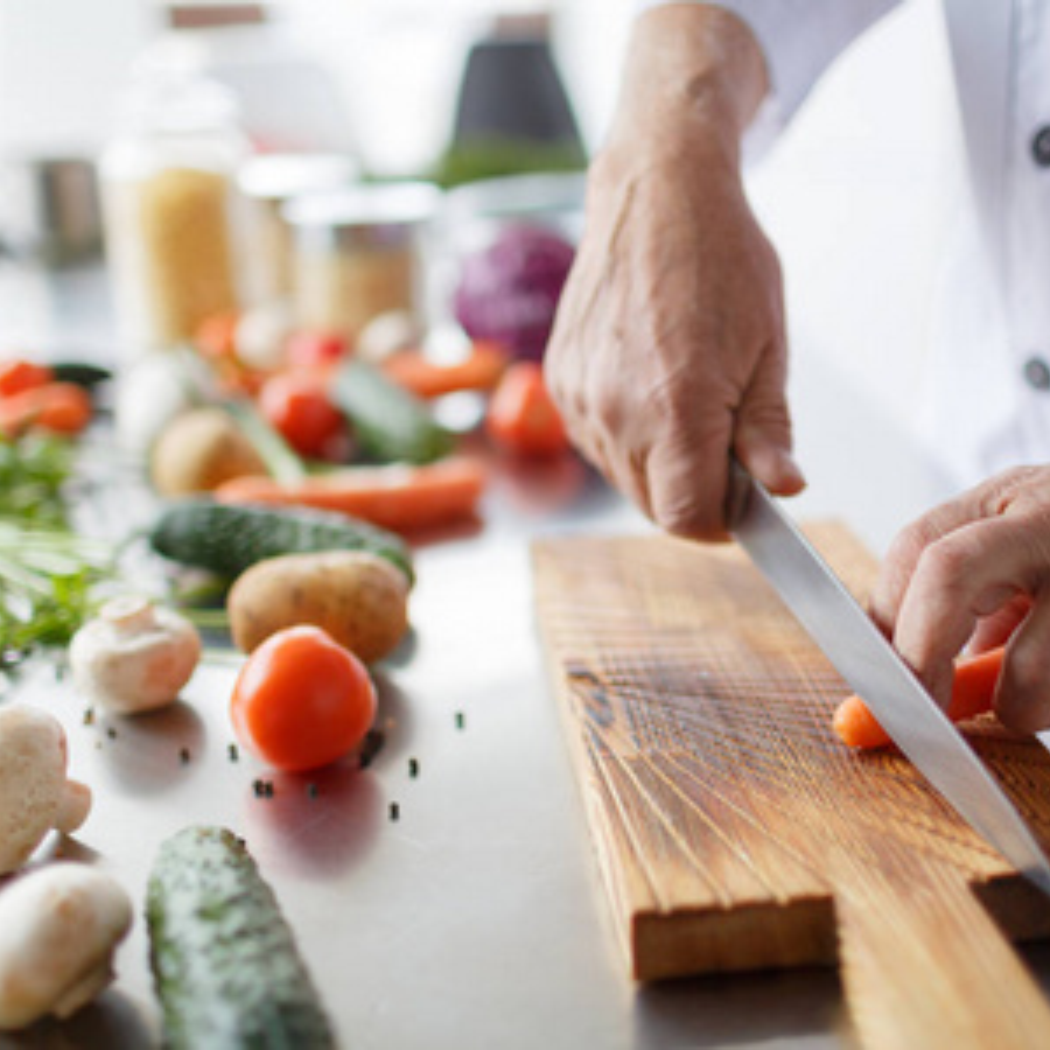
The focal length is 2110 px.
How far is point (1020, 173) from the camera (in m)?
1.126
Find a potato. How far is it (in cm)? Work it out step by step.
Location: (323, 600)
Edge pixels: (229, 596), (404, 603)
Apparent size = sqrt((404 - 229)**2 + (603 - 596)**2) = 175 px
True size ~ 8.3 cm
Depth = focal length * true size / apparent size = 2110 * 8.3 / 175 = 100.1 cm
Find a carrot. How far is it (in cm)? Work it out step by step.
Location: (376, 491)
Edge pixels: (215, 495), (481, 491)
Apparent size = sqrt((481 - 215)**2 + (495 - 491)**2) = 266 px
True size ~ 15.5 cm
Depth = focal length * true size / apparent size = 2110 * 15.5 / 266 = 123.0 cm
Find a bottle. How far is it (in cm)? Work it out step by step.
Location: (173, 208)
Edge pixels: (169, 344), (180, 64)
Apparent size = sqrt((180 - 169)**2 + (344 - 64)**2) = 280 px
True size ~ 21.4 cm
Depth = focal length * true size / apparent size = 2110 * 21.4 / 280 = 161.3 cm
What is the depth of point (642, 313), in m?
1.011
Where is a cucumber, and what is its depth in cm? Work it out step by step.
Location: (264, 537)
Edge pixels: (152, 530), (404, 544)
Apparent size = sqrt((404 - 152)**2 + (544 - 530)**2) = 252 px
True size ~ 13.0 cm
Depth = focal length * true size / apparent size = 2110 * 13.0 / 252 = 108.8 cm
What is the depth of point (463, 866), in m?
0.851
